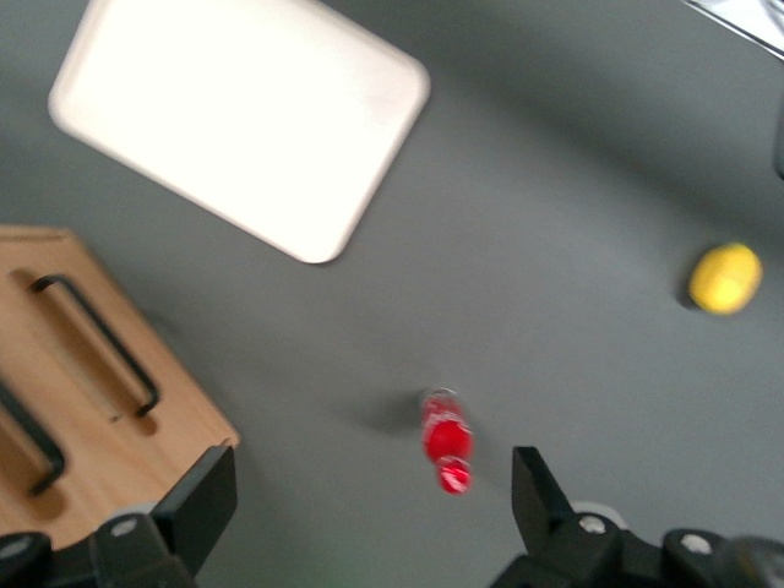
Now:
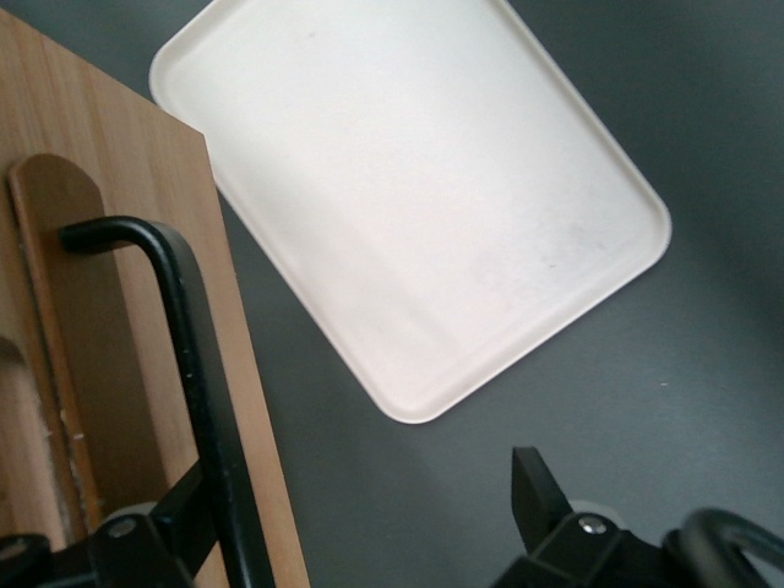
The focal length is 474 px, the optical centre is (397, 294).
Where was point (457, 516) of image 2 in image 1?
[382, 310]
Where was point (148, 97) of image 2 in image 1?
[59, 129]
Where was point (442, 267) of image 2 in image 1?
[302, 158]
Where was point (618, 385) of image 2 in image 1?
[439, 183]
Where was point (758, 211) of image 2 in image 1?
[472, 41]
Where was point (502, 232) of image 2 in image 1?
[328, 119]
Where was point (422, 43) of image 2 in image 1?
[224, 19]
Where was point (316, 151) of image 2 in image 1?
[189, 118]
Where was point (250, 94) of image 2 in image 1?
[128, 98]
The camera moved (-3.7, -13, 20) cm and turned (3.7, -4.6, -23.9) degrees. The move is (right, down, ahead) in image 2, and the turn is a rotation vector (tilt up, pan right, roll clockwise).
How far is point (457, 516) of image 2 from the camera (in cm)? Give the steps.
In image 1: (382, 310)
Lens distortion: small
With the camera's turn undone = (382, 310) rotated by (-3.7, 4.6, 23.9) degrees = (407, 340)
Parallax in y = 340 - 516 = -176 px
Pixels from centre = 340 - 294 = 46 px
Depth = (focal length * move down - pixels from centre * move ahead) / parallax = (474 * (-13) - 46 * 20) / (-176) = (-6162 - 920) / (-176) = -7082 / (-176) = 40.2 cm
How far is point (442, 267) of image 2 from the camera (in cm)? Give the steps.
In image 1: (302, 158)
Lens distortion: small
With the camera's turn undone = (302, 158) rotated by (-3.7, 4.6, 23.9) degrees = (396, 172)
Parallax in y = 172 - 267 = -95 px
Pixels from centre = 172 - 294 = -122 px
Depth = (focal length * move down - pixels from centre * move ahead) / parallax = (474 * (-13) - (-122) * 20) / (-95) = (-6162 - (-2440)) / (-95) = -3722 / (-95) = 39.2 cm
